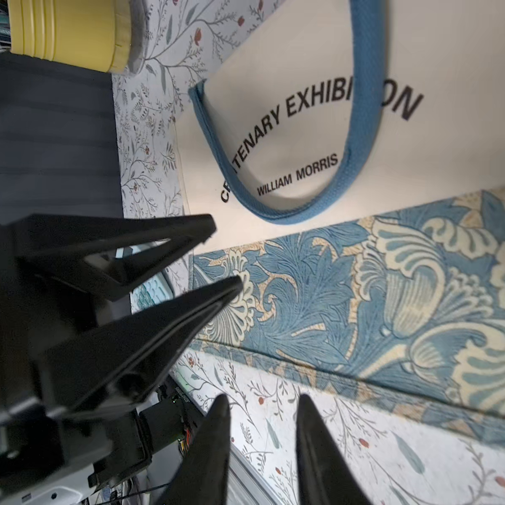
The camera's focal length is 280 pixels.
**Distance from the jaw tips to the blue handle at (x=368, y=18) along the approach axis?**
Still 11.4 centimeters.

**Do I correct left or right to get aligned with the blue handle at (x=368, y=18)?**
Right!

